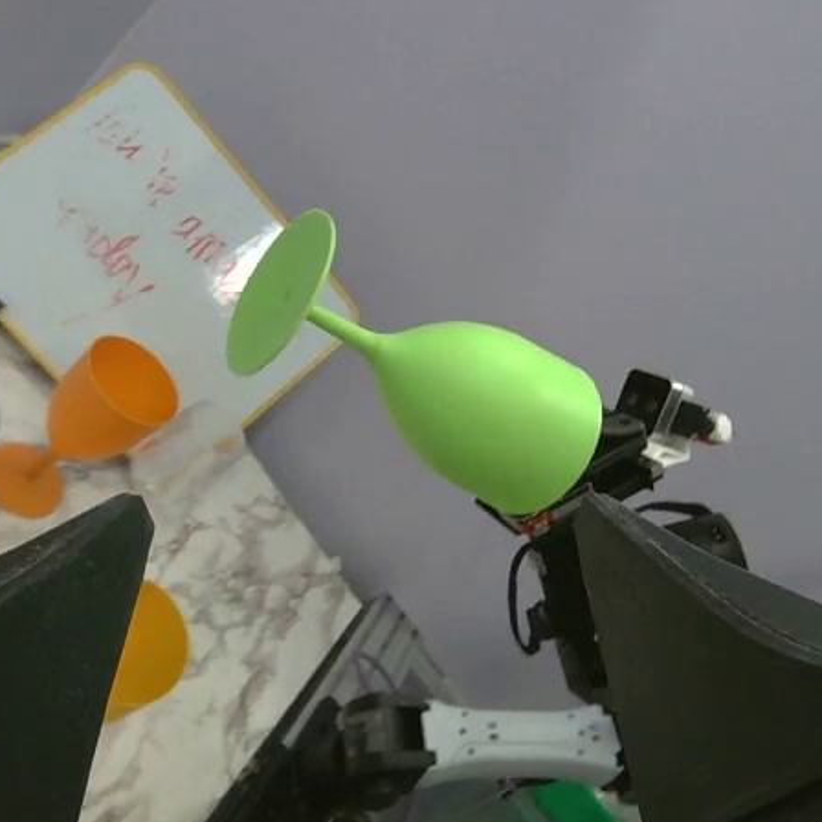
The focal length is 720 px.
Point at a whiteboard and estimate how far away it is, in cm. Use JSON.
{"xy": [118, 221], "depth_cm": 71.0}
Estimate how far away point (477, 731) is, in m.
0.640
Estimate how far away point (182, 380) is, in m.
0.727
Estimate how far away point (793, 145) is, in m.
0.669
